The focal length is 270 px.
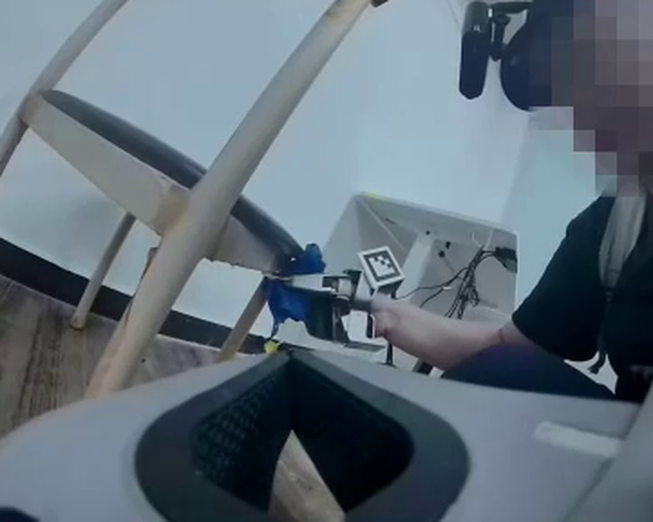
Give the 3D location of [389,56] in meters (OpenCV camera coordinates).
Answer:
(0.313, -0.883, 1.007)

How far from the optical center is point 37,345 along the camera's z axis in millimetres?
343

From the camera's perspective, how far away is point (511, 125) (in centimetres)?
223.3

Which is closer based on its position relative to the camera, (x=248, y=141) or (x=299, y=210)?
(x=248, y=141)

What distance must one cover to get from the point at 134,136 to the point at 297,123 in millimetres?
727

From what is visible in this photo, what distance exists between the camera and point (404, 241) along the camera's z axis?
47.74 inches

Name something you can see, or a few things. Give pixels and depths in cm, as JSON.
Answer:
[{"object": "whole chair", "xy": [183, 188], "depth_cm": 17.0}]

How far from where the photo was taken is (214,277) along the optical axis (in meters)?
0.800

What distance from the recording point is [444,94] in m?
1.377

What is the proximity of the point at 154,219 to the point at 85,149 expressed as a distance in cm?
11.8

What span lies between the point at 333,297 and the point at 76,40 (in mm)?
539

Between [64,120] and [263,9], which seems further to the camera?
[263,9]

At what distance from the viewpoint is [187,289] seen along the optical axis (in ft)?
2.459

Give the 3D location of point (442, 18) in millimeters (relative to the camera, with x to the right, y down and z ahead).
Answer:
(758, -1391, 1220)

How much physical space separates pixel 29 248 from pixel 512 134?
3.331 m

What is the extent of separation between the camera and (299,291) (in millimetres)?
430

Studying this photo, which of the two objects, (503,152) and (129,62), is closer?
(129,62)

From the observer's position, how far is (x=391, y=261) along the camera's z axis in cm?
46.4
